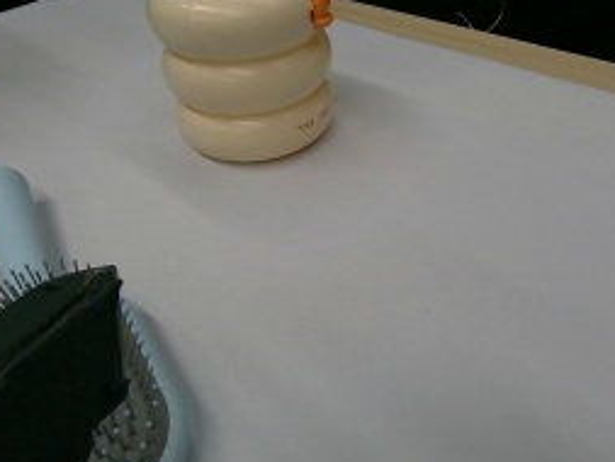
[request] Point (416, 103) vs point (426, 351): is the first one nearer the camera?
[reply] no
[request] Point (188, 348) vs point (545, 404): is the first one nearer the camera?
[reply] no
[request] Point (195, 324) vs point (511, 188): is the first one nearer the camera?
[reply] yes
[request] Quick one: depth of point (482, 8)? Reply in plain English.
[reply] 1601 mm, roughly.
